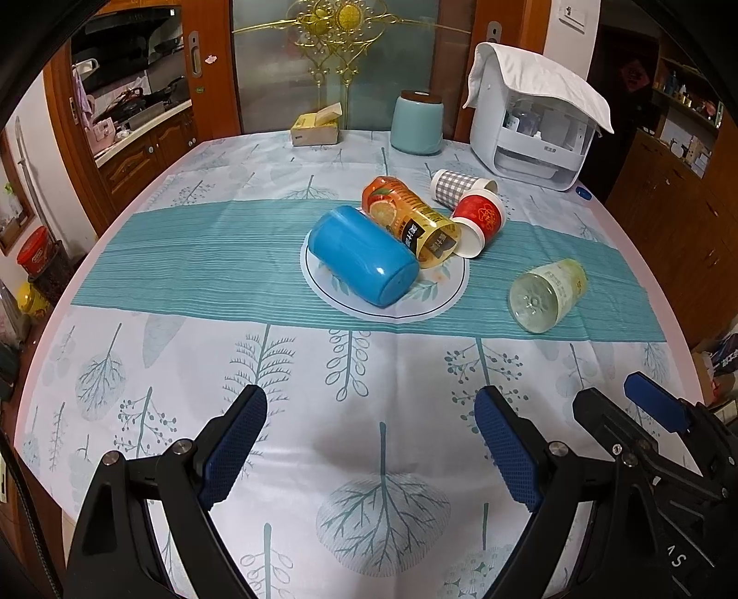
[INFO] the red paper cup at (477, 221) to the tissue box at (316, 129) dist (centimetres): 43.1
[INFO] the blue cup at (362, 256) vs the teal canister at (417, 122) nearer: blue cup
[INFO] point (533, 184) or the red paper cup at (477, 221) nearer camera: red paper cup at (477, 221)
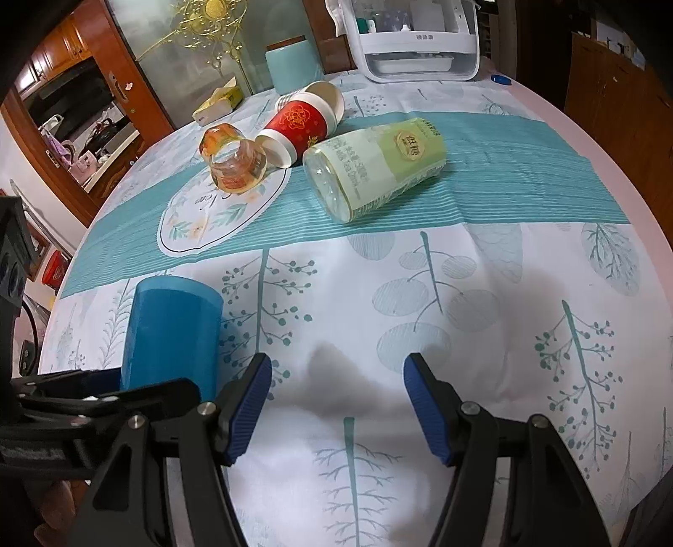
[INFO] point (403, 280) to the cup at (168, 332) dist (centimetres): 15.2
[INFO] the pale green label at (374, 168) vs the cup at (168, 332) nearer: cup
[INFO] point (185, 140) or the printed tablecloth at (462, 336) nearer camera: printed tablecloth at (462, 336)
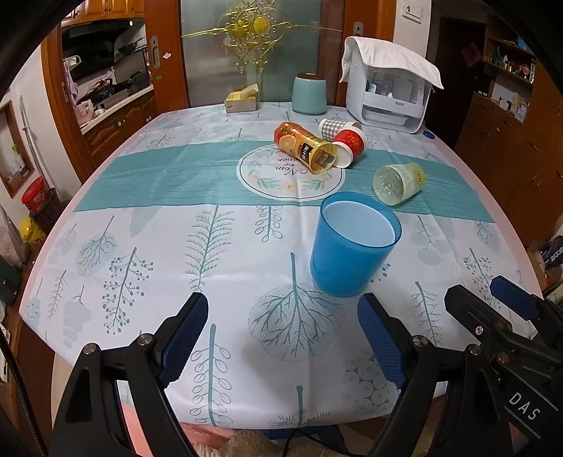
[INFO] the checked cup at (333, 127) to point (114, 162) dist (centimetres): 58.0
[INFO] the blue plastic cup at (353, 246) vs the teal canister at (310, 94) nearer: blue plastic cup
[INFO] the orange bottle at (304, 148) or the pale green bottle at (399, 181) nearer camera: pale green bottle
